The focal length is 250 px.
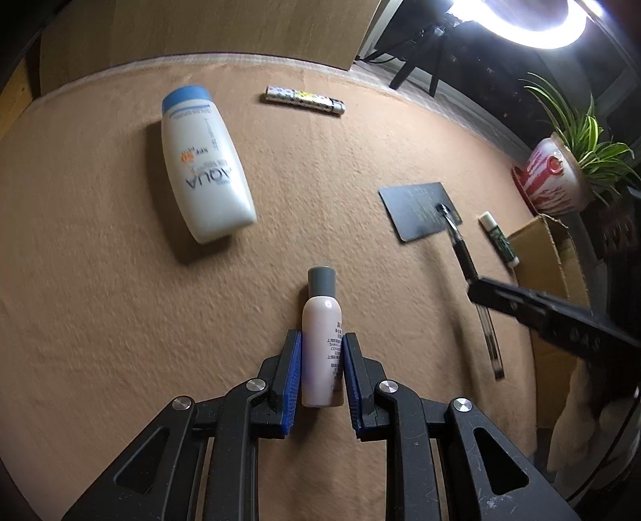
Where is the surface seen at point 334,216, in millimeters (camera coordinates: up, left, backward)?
(39, -8, -167)

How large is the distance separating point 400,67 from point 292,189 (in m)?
0.481

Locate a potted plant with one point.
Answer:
[561, 176]

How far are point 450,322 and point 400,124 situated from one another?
23.8 centimetres

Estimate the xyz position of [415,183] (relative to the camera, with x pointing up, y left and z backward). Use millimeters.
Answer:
(86, -90, -215)

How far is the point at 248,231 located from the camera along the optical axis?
14.2 cm

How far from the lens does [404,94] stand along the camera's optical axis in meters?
0.322

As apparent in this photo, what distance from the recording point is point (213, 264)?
0.128 meters

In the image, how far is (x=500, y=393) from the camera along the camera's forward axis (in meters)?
0.165

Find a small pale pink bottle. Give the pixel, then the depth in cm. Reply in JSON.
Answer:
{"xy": [323, 353], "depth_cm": 11.0}

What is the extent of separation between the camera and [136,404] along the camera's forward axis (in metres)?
0.087

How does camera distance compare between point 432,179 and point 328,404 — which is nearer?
point 328,404

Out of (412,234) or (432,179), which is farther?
(432,179)

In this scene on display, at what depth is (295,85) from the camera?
0.220 meters

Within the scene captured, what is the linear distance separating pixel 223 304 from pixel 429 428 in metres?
0.111

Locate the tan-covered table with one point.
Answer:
[100,281]

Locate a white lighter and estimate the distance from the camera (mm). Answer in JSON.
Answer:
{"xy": [305, 100], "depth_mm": 198}

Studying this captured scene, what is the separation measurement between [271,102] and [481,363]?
0.306 meters

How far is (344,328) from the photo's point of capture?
14.0cm

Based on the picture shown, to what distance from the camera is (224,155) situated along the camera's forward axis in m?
0.128

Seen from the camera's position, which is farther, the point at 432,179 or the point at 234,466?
the point at 432,179

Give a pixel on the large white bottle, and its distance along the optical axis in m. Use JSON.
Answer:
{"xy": [206, 168], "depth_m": 0.120}
